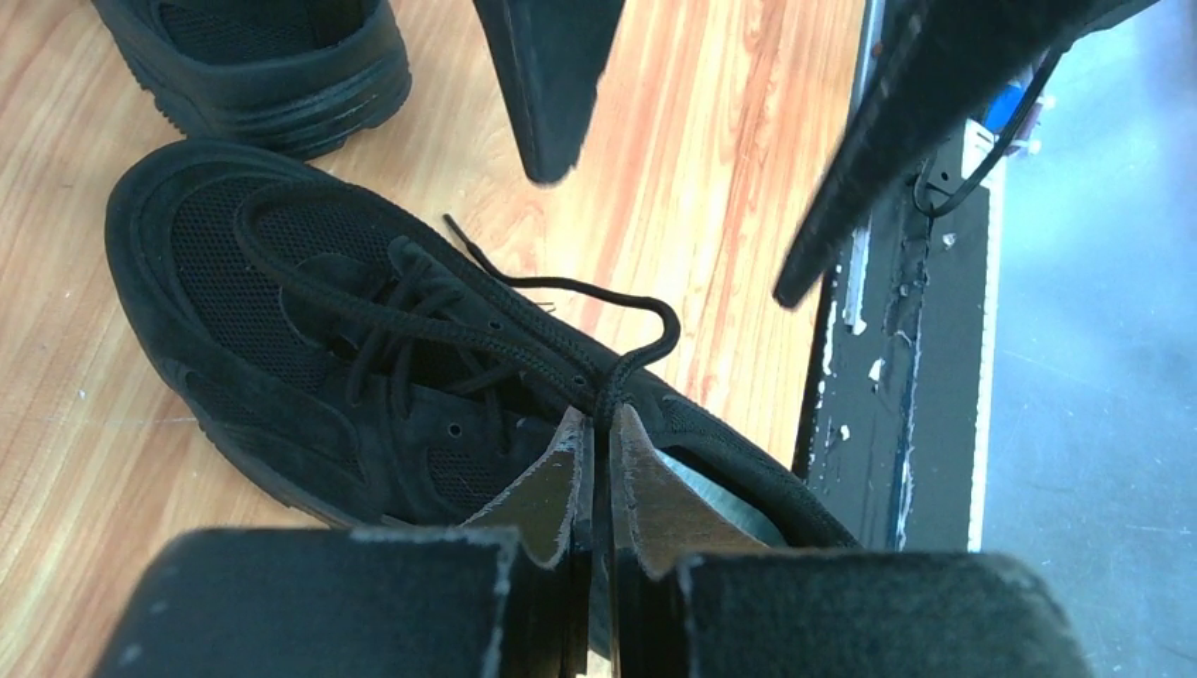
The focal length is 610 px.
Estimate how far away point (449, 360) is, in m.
0.177
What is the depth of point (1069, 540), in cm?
38.5
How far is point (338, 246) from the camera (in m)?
0.180
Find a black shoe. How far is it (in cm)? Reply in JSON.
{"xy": [271, 74], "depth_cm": 19.2}
